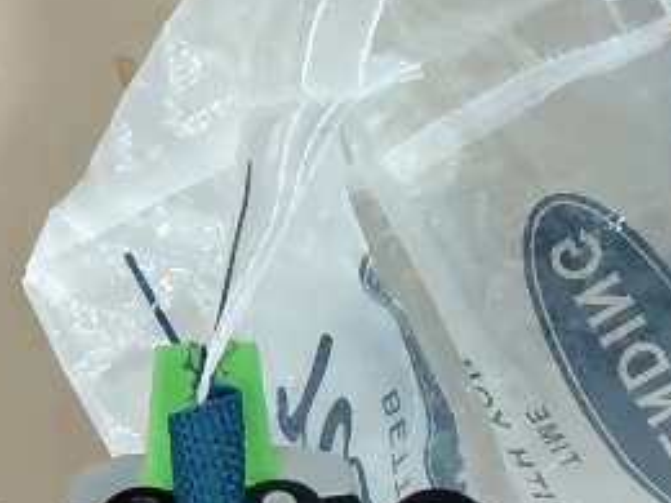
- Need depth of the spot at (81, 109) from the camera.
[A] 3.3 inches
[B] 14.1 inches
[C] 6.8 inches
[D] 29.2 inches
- [B] 14.1 inches
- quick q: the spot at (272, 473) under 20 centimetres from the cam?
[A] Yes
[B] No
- [A] Yes
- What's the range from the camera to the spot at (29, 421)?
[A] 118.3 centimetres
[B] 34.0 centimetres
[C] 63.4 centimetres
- [B] 34.0 centimetres
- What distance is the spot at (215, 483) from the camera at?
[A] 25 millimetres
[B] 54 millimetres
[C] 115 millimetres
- [C] 115 millimetres
